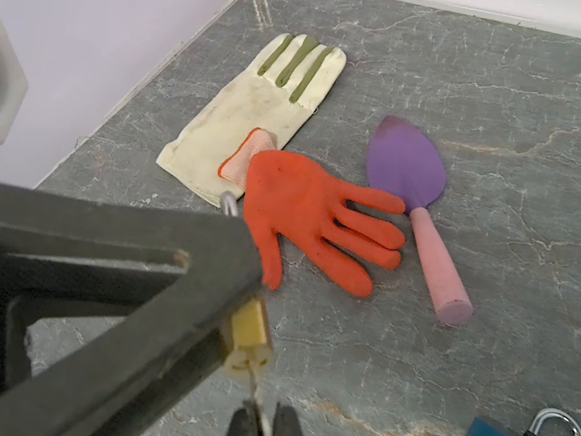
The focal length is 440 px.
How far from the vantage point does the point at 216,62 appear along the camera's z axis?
1.992ft

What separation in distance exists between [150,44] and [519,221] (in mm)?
548

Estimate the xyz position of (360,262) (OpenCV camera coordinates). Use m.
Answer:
(0.062, 0.036, 0.404)

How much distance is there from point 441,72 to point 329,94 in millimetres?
129

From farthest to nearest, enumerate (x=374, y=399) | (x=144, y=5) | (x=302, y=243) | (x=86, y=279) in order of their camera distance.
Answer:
(x=144, y=5) → (x=302, y=243) → (x=374, y=399) → (x=86, y=279)

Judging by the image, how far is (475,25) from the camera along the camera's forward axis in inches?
21.17

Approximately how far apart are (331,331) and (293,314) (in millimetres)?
36

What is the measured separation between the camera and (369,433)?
0.33 meters

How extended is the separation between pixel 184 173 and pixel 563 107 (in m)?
0.40

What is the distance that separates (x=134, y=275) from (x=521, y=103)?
471 mm

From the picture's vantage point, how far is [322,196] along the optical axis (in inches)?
16.47

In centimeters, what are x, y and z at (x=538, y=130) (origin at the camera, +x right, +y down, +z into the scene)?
(24.1, -8.1, 44.1)

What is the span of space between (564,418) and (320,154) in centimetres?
29.1

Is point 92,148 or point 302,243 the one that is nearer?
point 302,243

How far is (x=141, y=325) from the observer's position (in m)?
0.08

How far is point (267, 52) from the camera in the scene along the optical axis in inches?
22.72

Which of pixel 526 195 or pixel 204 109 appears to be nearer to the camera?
pixel 526 195

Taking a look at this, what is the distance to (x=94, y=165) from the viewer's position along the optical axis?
0.54 m

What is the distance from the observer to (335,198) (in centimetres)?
41.8

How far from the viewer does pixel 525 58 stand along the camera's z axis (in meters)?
0.49

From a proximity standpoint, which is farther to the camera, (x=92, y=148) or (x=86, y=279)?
(x=92, y=148)

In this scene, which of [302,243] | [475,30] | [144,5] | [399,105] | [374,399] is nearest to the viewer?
[374,399]

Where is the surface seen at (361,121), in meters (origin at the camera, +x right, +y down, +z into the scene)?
(0.079, -0.104, 0.492)
